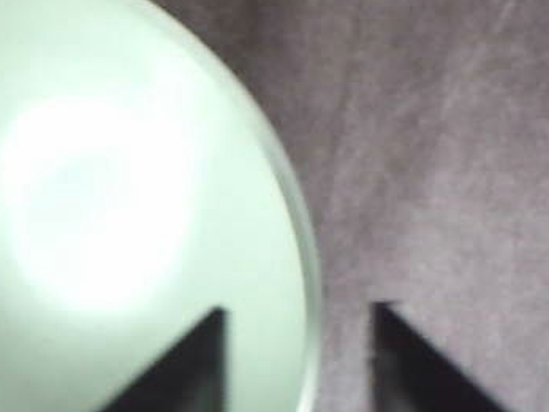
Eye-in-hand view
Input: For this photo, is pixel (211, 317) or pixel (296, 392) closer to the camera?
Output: pixel (211, 317)
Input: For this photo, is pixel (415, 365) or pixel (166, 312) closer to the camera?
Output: pixel (415, 365)
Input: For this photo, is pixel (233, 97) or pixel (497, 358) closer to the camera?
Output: pixel (233, 97)
